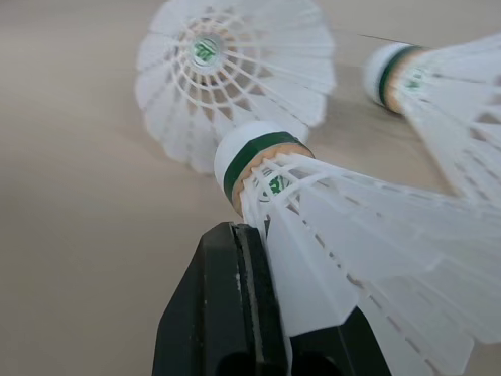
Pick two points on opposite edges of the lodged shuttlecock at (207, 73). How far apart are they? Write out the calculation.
Actual size ≈ 7.6 cm
Opposite edges: (137, 99), (328, 31)
Size in pixels = √((328 - 137)² + (99 - 31)²) = 203 px
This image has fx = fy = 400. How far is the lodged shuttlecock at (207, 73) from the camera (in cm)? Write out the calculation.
Depth = focal length · actual size / size in pixels = 400 · 7.6 / 203 = 15.0 cm
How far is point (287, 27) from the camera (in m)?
0.146
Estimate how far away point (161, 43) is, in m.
0.149
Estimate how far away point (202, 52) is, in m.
0.150
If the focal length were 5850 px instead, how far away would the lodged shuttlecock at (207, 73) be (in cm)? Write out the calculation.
Depth = focal length · actual size / size in pixels = 5850 · 7.6 / 203 = 219.0 cm
